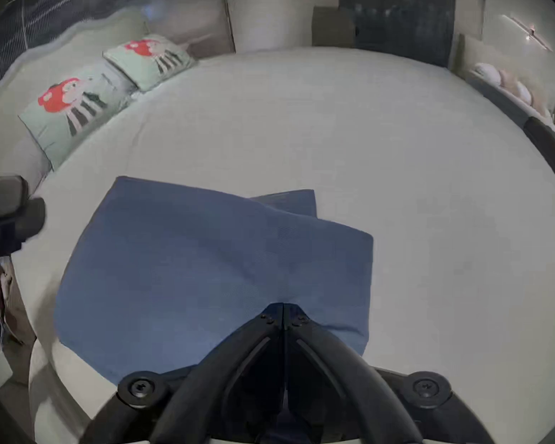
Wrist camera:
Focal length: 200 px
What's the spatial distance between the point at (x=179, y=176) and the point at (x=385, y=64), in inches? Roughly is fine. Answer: 32
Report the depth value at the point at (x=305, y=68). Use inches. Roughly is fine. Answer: 19
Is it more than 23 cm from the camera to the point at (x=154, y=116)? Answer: yes
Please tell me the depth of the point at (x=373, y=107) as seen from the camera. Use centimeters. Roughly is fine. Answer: 28
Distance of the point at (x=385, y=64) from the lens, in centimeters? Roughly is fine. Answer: 53
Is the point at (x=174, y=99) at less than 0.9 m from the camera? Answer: yes
